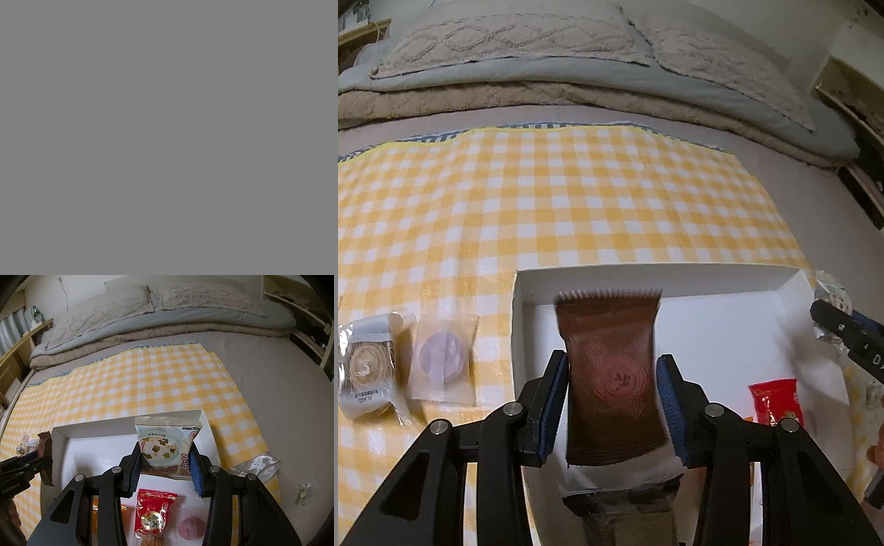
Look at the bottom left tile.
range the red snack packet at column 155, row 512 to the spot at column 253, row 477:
13.3 cm.
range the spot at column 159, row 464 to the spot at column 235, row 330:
73.4 cm.
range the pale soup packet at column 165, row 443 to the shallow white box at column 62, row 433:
25.4 cm.
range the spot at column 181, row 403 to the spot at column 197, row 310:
53.3 cm.
